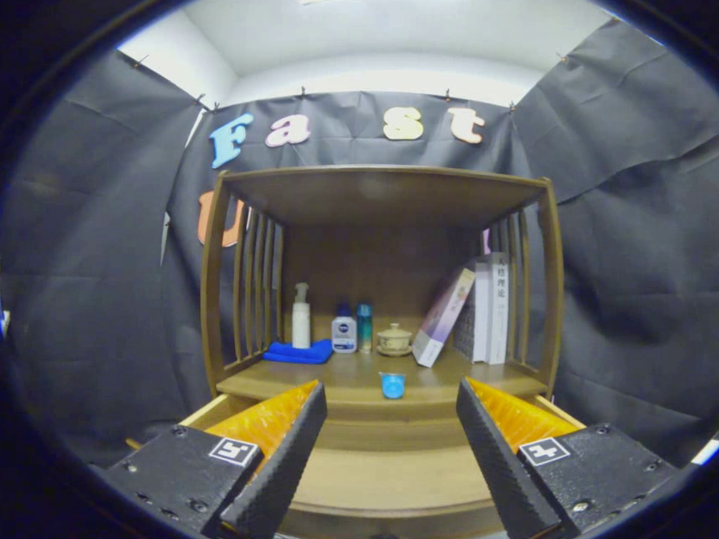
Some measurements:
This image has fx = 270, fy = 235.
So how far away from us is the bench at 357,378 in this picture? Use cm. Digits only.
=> 44.3
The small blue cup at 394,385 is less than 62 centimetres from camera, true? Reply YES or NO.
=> YES.
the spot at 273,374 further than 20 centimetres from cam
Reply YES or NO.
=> YES.
